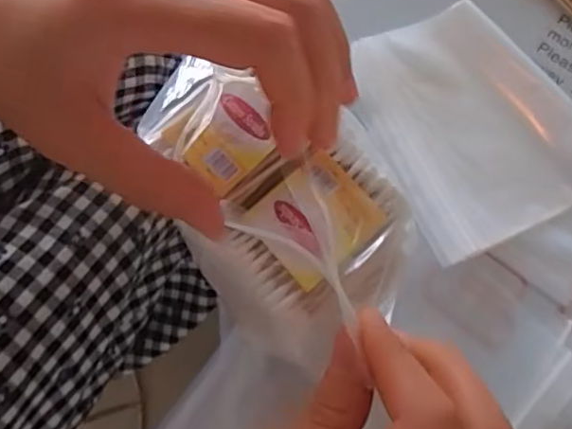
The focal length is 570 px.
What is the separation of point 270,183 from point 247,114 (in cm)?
3.0

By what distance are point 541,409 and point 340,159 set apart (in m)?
0.263

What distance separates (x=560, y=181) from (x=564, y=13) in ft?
0.527

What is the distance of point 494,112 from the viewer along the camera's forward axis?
17.72 inches

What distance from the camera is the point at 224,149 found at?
0.233 m

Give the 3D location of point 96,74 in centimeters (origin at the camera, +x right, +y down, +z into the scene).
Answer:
(-5.4, -4.2, 16.7)

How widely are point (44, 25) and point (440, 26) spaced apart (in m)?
0.381

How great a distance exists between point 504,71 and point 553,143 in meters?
0.073

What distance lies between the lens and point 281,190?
0.766 ft

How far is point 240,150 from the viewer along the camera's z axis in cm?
23.2

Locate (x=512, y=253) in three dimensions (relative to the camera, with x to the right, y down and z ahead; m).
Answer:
(0.172, 0.026, 0.427)

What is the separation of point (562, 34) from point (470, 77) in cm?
10.1

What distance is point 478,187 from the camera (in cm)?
43.3

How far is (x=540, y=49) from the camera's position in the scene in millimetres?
464

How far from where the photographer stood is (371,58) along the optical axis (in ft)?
1.503

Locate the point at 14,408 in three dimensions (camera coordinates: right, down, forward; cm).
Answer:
(-15.4, 10.6, 37.8)

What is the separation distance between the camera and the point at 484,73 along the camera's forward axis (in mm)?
457

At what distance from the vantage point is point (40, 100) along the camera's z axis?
17.4 centimetres
